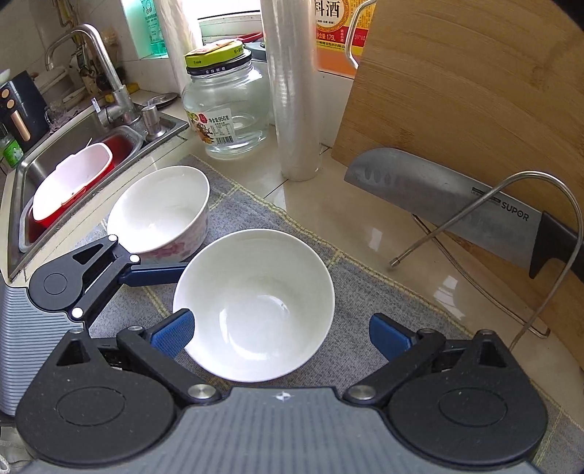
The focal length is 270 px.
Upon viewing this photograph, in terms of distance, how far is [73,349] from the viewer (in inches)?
2.59

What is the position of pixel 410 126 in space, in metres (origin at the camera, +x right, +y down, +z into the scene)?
(0.097, -0.093, 0.174)

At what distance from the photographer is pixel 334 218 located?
0.888 ft

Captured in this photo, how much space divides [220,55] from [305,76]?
4.49 inches

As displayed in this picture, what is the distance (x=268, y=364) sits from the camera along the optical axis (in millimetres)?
172

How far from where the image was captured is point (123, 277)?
161mm

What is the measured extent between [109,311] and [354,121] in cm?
29.6

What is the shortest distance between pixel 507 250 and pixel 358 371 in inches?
5.60

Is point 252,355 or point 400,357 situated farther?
point 252,355

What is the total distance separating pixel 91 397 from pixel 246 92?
1.056ft

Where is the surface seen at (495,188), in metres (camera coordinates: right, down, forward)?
(0.133, -0.038, 0.127)

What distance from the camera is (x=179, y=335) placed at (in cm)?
11.0

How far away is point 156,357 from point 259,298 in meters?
0.156

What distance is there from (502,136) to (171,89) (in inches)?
25.58

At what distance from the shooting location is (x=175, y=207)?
10.98 inches

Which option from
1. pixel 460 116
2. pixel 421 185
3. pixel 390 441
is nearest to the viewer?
pixel 390 441

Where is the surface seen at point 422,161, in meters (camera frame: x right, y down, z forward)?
(0.102, -0.064, 0.172)

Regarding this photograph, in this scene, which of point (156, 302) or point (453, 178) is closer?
point (453, 178)

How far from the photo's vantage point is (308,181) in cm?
30.7

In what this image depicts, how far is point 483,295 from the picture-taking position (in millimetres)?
202

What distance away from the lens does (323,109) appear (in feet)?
0.979

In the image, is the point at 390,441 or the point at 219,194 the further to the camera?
the point at 219,194

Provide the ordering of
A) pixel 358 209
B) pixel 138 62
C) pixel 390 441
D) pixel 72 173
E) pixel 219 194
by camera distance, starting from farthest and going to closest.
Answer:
1. pixel 138 62
2. pixel 72 173
3. pixel 219 194
4. pixel 358 209
5. pixel 390 441
